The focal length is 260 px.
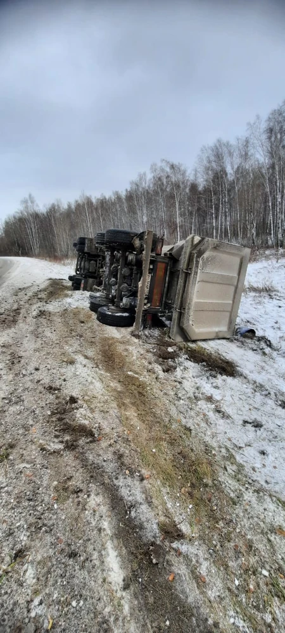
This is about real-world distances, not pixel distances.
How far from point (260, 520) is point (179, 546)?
582 millimetres

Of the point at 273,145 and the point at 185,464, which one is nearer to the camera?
the point at 185,464

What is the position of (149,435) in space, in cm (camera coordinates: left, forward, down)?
(-6, 225, 103)

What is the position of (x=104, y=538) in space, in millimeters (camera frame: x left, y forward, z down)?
(213, 1445, 1234)

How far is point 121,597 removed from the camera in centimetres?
124

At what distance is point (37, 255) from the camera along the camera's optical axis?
135 ft

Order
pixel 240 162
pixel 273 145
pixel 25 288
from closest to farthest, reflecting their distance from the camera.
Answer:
pixel 25 288, pixel 273 145, pixel 240 162

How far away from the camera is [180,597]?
1.28 meters

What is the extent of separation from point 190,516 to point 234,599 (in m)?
0.41

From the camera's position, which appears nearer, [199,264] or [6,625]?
[6,625]

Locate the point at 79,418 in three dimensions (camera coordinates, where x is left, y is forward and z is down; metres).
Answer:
(0.56, 2.29, 0.90)

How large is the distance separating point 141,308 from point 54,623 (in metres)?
3.65

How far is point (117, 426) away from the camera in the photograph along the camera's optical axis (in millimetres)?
2277

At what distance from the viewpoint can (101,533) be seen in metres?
1.46

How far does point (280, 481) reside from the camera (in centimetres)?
197

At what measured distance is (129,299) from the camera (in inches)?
193

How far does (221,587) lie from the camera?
1.33 m

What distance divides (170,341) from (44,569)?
126 inches

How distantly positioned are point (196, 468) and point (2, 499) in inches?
52.2

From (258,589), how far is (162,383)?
1.85 meters

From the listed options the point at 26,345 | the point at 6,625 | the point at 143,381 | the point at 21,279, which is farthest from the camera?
the point at 21,279

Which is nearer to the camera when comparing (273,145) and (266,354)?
(266,354)

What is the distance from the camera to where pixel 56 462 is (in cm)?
184
